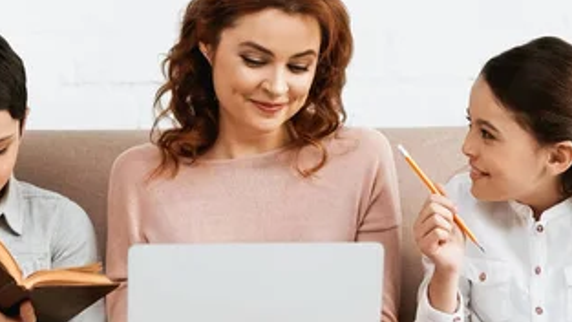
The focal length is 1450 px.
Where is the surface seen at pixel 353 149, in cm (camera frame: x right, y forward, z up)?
(11, 243, 2)

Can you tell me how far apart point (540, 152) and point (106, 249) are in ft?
2.42

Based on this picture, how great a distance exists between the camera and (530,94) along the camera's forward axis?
2.32 meters

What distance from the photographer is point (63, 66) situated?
113 inches

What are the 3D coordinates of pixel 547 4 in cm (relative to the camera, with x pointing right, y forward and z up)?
(53, 293, 32)

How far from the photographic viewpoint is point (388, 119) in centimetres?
291

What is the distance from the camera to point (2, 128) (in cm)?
230

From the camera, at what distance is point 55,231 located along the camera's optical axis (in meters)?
2.42

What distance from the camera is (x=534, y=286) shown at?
2.33 m

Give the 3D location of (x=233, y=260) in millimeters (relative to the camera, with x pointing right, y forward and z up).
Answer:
(-70, 1900, -131)

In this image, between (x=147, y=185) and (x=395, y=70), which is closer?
(x=147, y=185)

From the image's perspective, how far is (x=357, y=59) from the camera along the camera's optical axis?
9.52 feet

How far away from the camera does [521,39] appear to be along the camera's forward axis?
2.93m

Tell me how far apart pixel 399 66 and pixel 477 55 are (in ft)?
0.52

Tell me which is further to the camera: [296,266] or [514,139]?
[514,139]

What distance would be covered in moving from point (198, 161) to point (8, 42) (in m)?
0.49

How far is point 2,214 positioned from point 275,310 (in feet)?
2.20

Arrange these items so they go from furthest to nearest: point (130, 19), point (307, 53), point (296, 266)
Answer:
point (130, 19), point (307, 53), point (296, 266)

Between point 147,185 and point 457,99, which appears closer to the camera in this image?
point 147,185

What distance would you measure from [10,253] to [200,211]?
343 millimetres

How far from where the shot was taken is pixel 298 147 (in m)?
2.44

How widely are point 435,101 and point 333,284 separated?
3.47 ft

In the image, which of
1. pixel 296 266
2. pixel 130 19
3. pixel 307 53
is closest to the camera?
pixel 296 266
